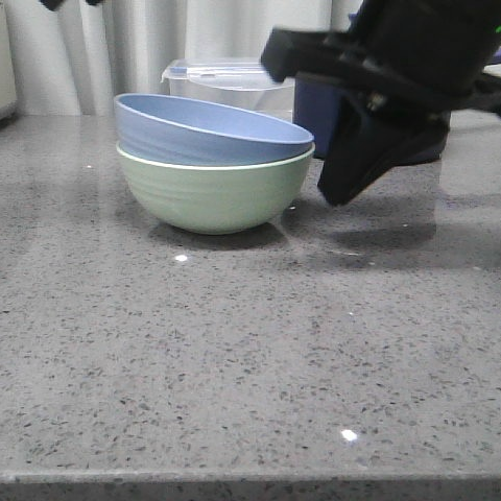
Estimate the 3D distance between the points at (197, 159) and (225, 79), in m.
0.36
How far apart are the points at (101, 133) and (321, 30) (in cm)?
34.7
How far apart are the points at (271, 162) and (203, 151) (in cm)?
4.1
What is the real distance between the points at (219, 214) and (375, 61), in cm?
11.9
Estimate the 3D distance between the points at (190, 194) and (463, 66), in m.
0.15
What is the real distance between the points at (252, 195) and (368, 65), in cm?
9.5
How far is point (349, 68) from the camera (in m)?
0.26
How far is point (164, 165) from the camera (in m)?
0.30
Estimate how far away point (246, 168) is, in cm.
29.2
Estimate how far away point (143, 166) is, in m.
0.30
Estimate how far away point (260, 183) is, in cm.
29.8
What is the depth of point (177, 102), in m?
0.39
